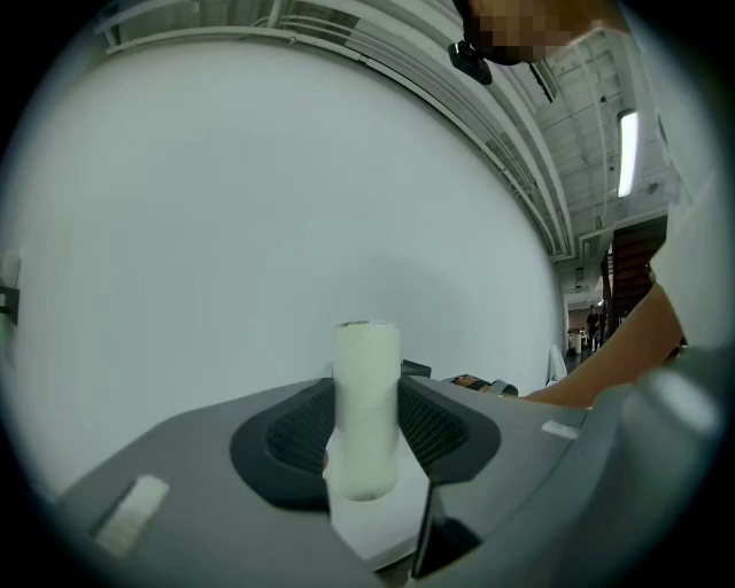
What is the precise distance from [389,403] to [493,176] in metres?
1.655

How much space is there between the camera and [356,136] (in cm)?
41.2

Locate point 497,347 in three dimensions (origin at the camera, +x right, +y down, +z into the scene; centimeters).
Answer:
(57.0, 24.9, 64.1)

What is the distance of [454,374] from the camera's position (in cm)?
46.8

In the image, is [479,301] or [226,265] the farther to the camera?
[479,301]

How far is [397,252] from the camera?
0.413 meters

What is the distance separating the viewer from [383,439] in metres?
0.097

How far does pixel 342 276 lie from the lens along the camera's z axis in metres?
0.334

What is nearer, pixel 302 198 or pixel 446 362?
pixel 302 198

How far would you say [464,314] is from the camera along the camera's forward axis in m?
0.525

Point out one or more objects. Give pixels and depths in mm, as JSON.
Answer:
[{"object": "pale cream cardboard tube", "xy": [368, 368], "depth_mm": 105}]

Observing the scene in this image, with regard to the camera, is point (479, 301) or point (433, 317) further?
point (479, 301)

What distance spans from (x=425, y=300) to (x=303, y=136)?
525 millimetres

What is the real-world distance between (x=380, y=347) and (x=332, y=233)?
285 millimetres

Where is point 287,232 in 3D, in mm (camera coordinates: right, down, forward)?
(-148, -107, 290)

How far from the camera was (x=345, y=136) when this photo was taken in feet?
1.280

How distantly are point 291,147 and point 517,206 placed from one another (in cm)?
194.6

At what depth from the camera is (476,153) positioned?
944mm
